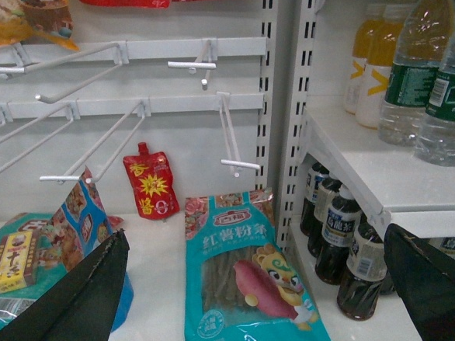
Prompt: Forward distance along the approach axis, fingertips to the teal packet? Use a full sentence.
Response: Counting only the direction the gripper points, the teal packet is ahead of the jaw tips by 10.8 inches.

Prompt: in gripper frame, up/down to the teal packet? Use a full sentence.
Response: In the gripper frame, the vertical correction needed to align with the teal packet is 12.8 inches down.

